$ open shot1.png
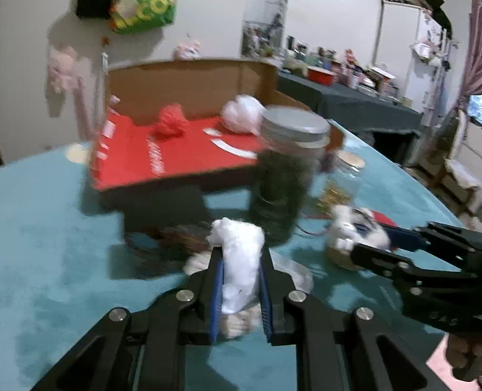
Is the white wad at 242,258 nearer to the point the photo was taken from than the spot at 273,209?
Yes.
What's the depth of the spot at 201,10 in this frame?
Approx. 91.9 centimeters.
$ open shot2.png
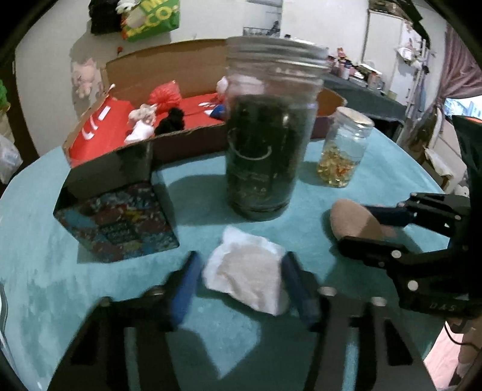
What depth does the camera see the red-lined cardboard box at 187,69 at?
Approx. 29.1 centimeters.
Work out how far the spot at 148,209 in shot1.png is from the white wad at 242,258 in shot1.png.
Approx. 8.4 centimeters.
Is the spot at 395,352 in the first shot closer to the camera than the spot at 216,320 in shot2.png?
Yes.
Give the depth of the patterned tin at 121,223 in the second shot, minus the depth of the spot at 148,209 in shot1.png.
-6.3 centimeters.
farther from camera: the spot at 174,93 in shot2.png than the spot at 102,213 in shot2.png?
Yes.
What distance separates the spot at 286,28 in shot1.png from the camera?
Approx. 115.0 centimeters.
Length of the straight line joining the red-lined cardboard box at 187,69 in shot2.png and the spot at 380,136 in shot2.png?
Approx. 43.6 centimeters.
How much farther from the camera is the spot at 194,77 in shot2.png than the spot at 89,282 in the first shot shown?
15.5 centimeters.
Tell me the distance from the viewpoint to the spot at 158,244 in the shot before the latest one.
Approx. 15.0 centimeters.
